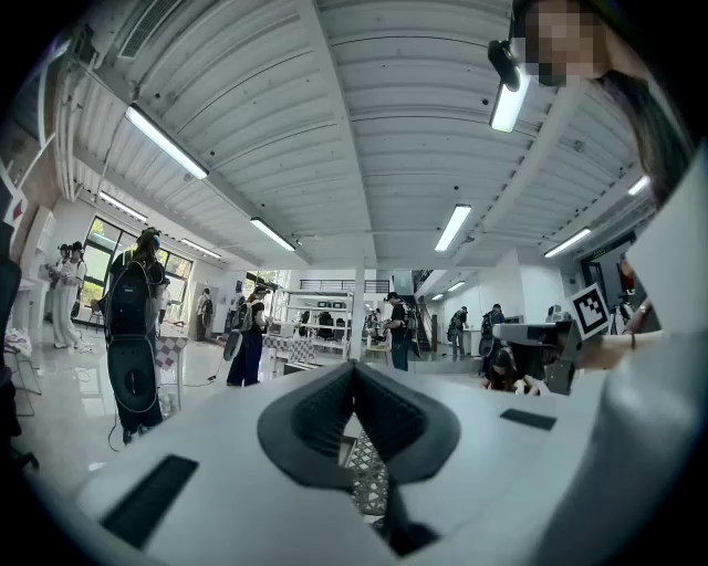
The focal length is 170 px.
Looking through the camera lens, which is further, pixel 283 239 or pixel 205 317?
pixel 205 317

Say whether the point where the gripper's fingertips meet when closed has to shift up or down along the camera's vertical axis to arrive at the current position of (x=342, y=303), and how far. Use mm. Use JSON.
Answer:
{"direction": "down", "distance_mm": 462}

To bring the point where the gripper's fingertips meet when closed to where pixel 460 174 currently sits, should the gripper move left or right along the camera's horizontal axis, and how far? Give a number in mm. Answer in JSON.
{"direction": "right", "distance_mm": 1344}

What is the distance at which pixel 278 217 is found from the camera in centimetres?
285.5

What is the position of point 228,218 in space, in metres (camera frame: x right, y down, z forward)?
(-2.509, -1.296, 2.786)

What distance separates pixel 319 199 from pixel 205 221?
9.030 feet

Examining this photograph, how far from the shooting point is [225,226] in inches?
120.34

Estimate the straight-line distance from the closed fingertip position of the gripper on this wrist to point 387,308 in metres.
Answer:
5.321

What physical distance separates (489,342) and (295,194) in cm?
470.5

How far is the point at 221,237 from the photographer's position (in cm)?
350.9

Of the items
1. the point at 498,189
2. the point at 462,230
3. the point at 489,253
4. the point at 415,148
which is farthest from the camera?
the point at 489,253

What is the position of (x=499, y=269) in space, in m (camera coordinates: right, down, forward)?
(3.728, -0.337, 3.440)

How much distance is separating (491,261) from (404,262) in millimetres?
2429

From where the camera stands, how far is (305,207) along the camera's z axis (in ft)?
8.454

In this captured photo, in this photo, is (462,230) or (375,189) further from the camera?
(462,230)

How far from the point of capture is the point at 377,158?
1.655m

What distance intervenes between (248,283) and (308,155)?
4.832 metres

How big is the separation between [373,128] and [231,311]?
637.4 centimetres

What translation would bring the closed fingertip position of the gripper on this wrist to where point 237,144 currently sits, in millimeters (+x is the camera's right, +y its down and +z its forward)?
(-1364, -1679, 1269)

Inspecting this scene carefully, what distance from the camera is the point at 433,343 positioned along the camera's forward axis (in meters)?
4.550

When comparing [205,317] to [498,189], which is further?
[205,317]

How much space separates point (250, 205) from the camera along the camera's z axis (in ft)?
7.984

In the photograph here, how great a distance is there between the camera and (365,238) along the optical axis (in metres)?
3.280

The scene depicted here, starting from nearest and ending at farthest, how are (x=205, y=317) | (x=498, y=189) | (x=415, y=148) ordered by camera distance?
1. (x=415, y=148)
2. (x=498, y=189)
3. (x=205, y=317)

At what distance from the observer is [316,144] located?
1.510m

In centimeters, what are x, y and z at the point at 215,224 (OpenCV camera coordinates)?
(-306.8, -128.4, 298.8)

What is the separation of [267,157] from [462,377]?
17.028 ft
